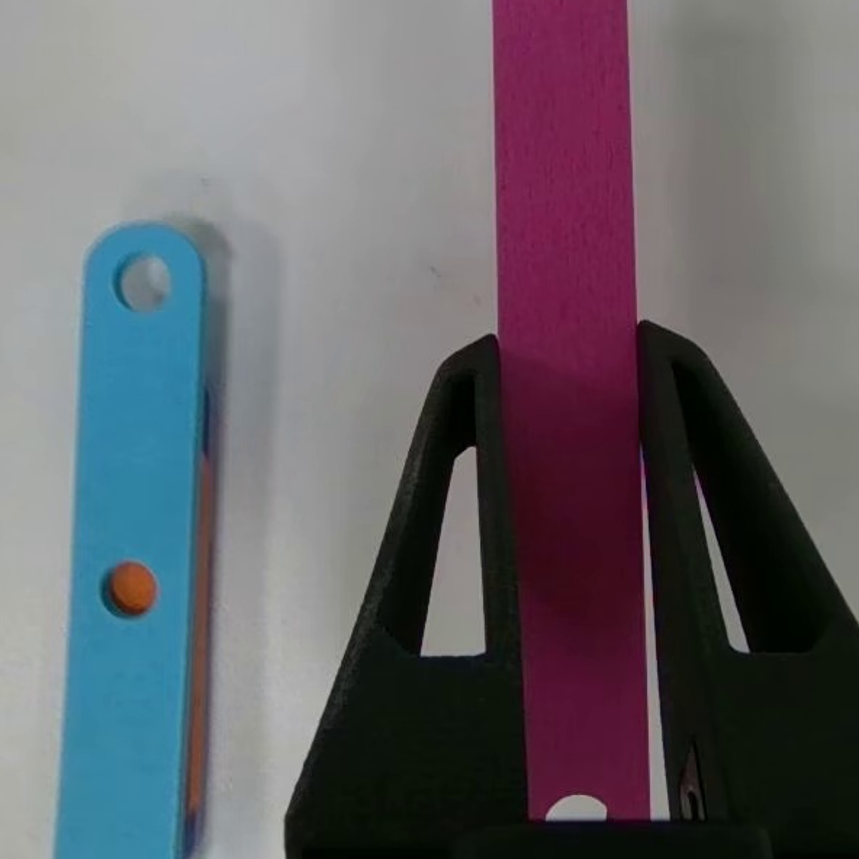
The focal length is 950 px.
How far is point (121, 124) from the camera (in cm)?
16.7
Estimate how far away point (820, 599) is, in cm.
8.7
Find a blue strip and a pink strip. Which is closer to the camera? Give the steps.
Blue strip: pixel (142, 347), depth ≈ 15.3 cm
Pink strip: pixel (562, 28), depth ≈ 13.1 cm
Depths: 13.1 < 15.3
Closer: pink strip
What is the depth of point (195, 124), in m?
0.166
